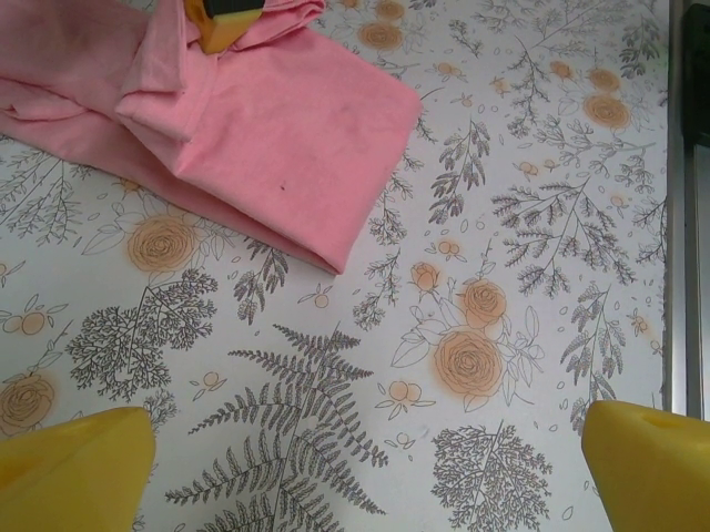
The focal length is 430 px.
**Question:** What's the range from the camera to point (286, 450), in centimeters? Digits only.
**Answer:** 21.4

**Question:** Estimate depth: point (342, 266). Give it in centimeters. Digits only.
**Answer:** 25.5

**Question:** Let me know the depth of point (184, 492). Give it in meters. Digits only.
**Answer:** 0.201

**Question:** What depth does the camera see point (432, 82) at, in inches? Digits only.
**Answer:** 13.9

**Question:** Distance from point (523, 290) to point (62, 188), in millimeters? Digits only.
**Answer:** 298

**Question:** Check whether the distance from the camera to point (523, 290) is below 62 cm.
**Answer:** yes

